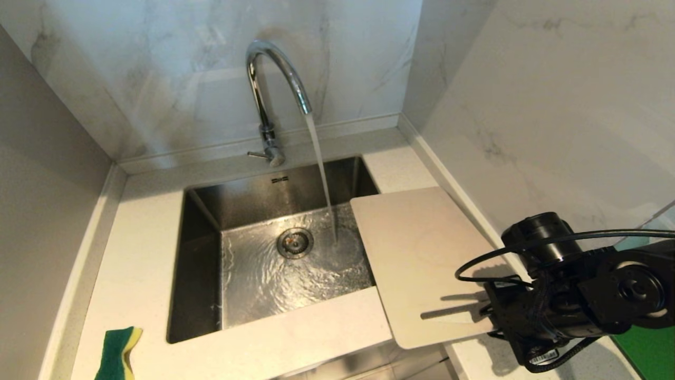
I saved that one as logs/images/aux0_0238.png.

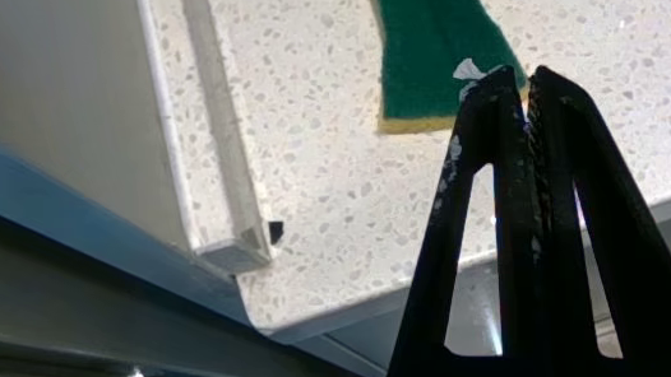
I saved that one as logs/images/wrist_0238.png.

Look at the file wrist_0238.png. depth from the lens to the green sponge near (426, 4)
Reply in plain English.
Roughly 32.2 centimetres.
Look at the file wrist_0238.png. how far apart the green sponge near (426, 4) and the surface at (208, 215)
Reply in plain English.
Approximately 11.9 centimetres.
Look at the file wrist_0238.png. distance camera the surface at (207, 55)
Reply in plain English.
It's 31.5 centimetres away.
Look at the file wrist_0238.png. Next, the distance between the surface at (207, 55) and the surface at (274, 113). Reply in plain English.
Best guess: 3.4 centimetres.
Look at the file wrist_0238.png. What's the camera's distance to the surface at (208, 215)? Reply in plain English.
Estimated at 28.1 centimetres.
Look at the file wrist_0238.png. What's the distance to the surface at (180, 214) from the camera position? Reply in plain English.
It's about 27.9 centimetres away.
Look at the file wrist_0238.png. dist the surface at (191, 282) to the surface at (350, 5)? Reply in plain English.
It's about 12.8 centimetres.
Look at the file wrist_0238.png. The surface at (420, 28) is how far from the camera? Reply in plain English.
Close to 32.0 centimetres.
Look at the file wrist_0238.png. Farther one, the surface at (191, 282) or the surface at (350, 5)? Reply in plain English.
It's the surface at (350, 5).
